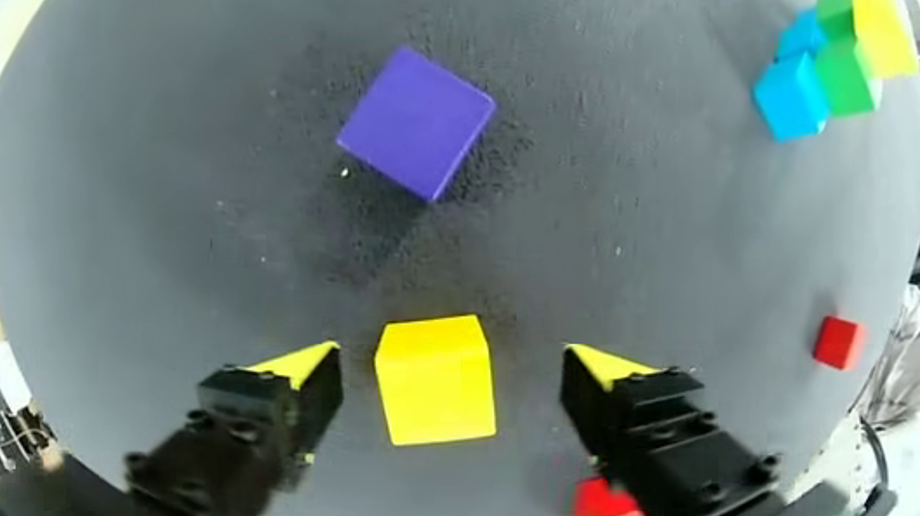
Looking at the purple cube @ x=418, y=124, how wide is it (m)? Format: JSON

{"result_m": 0.030}

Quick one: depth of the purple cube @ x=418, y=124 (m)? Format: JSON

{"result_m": 0.089}

